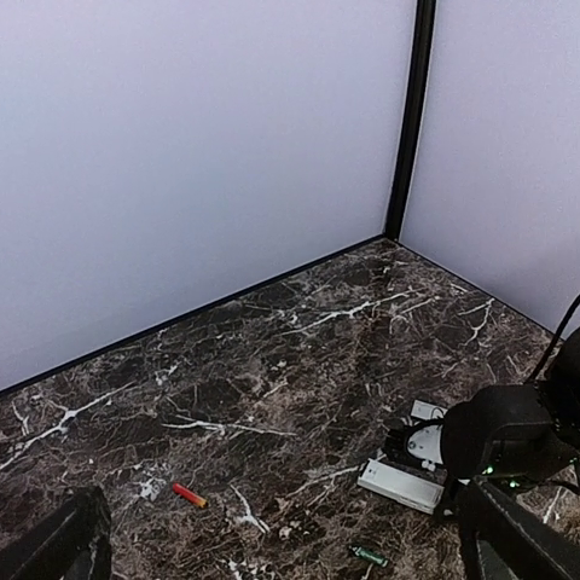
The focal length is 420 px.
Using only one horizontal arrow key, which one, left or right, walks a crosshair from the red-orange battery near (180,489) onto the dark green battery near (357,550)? right
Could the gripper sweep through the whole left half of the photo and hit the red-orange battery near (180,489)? yes
